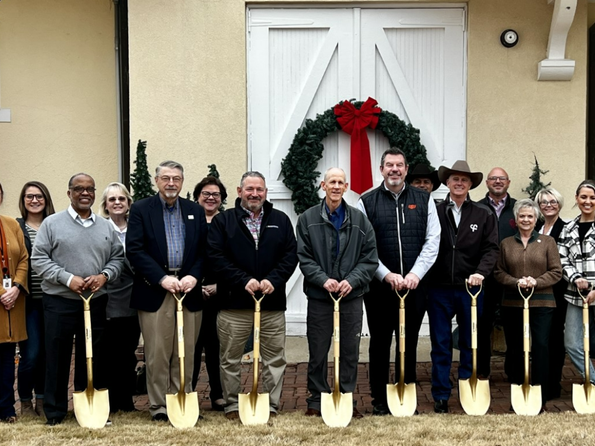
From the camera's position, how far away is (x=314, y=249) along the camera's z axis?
5.82 m

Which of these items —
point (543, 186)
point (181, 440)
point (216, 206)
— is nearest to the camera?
point (181, 440)

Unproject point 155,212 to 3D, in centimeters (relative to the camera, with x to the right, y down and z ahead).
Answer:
(-102, -8, 576)

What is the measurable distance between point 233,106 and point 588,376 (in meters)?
4.47

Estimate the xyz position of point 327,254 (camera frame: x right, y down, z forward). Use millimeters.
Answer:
(216, 231, 5798)

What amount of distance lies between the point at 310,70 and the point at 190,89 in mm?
1267

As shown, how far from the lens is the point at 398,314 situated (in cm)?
604

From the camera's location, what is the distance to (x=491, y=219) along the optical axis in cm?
611

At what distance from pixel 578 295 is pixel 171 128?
444cm

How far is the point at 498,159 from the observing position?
8313 mm

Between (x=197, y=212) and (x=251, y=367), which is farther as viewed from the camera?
(x=251, y=367)

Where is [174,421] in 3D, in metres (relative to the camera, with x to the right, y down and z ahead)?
(-0.85, 1.38, 5.53)

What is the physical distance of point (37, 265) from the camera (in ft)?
18.3

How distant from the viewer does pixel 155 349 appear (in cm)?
575

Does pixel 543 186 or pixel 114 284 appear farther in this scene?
pixel 543 186

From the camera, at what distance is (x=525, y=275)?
237 inches

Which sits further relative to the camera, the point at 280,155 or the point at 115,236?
the point at 280,155

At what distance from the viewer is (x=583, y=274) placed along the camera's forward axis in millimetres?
6071

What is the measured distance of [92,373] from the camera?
18.6 ft

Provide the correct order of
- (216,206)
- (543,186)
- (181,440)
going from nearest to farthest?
(181,440) < (216,206) < (543,186)

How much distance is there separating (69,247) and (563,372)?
4595 mm

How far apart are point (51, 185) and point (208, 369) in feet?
12.4

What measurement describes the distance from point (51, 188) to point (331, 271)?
4492 mm
